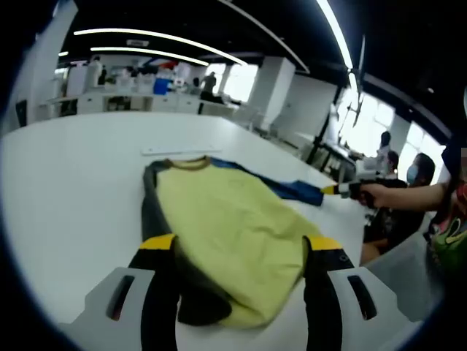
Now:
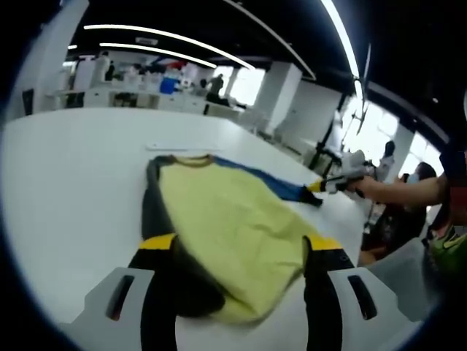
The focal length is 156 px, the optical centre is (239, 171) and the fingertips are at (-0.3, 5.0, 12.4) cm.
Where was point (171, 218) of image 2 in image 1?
[171, 225]
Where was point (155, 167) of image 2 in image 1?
[152, 173]
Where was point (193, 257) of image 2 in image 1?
[193, 263]
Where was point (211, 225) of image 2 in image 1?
[212, 230]
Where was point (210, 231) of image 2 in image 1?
[211, 236]
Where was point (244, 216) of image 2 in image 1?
[244, 217]
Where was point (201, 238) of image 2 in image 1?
[202, 244]
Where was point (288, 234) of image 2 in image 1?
[290, 234]
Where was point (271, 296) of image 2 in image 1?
[276, 300]
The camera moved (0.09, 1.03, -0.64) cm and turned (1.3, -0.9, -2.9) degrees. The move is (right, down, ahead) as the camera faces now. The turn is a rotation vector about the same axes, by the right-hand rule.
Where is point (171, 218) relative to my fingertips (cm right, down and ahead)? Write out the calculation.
Same point in image 1: (171, 225)
Lens distortion: too large to triangulate
Estimated depth ≈ 20.8 cm
Right of the camera ≈ -10.0 cm
Down from the camera ≈ 6.9 cm
Offset = (right, down, depth) - fingertips = (-10.0, 6.9, 20.8) - (-0.3, 5.0, 12.4) = (-9.7, 1.9, 8.4) cm
Between the fingers? no
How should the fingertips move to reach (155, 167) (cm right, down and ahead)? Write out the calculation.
Same point in image 1: (152, 173)
Lens distortion: too large to triangulate
Estimated depth ≈ 30.0 cm
Right of the camera ≈ -18.0 cm
Down from the camera ≈ -0.9 cm
Offset = (right, down, depth) - fingertips = (-18.0, -0.9, 30.0) - (-0.3, 5.0, 12.4) = (-17.7, -5.9, 17.6) cm
Between the fingers? no
